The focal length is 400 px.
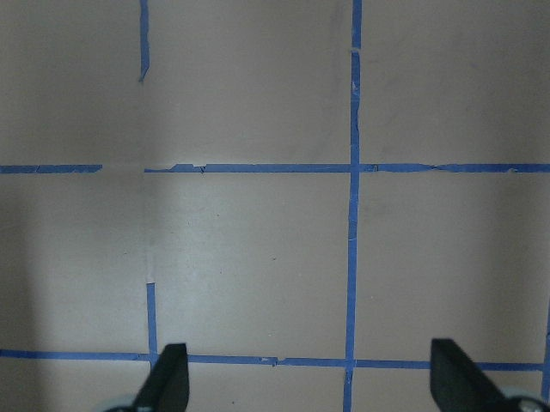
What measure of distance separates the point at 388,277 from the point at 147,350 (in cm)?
31.4

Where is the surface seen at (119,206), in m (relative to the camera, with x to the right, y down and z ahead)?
(-0.192, 0.000, 0.487)

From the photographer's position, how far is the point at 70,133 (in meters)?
0.480

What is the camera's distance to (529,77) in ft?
1.459

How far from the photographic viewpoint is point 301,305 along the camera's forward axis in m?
0.488

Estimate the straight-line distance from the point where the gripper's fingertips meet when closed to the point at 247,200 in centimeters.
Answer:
32.7

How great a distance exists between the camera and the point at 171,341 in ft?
1.649

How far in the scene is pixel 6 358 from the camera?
517 millimetres

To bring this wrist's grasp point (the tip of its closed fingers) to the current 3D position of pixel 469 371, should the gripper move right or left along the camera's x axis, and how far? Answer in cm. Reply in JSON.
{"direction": "right", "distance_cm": 4.6}

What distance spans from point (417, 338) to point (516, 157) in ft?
0.794

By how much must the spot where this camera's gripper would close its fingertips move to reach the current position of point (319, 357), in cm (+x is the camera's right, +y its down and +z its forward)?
(4.1, 13.0, 33.4)

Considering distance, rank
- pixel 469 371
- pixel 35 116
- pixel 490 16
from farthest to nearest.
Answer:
pixel 35 116 → pixel 490 16 → pixel 469 371

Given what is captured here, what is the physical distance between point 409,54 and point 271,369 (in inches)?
16.11

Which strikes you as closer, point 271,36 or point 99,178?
point 271,36

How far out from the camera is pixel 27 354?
0.515 meters

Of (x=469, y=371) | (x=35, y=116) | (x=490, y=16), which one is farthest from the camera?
(x=35, y=116)

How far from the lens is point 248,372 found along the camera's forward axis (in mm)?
502

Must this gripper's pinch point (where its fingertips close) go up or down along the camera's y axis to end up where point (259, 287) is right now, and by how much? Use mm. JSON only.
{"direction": "down", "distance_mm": 43}

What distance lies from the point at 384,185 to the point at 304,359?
23.4 centimetres

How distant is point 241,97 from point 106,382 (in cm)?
39.9

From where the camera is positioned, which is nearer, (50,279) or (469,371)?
(469,371)

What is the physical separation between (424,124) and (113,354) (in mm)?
475

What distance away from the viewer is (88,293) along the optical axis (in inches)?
19.73

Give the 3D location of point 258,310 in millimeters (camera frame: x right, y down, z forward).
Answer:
(-23, 128, 492)

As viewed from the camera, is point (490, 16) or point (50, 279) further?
point (50, 279)

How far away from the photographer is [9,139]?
1.591 ft

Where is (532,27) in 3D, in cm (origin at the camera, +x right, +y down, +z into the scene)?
(28.3, -19.8, 43.9)
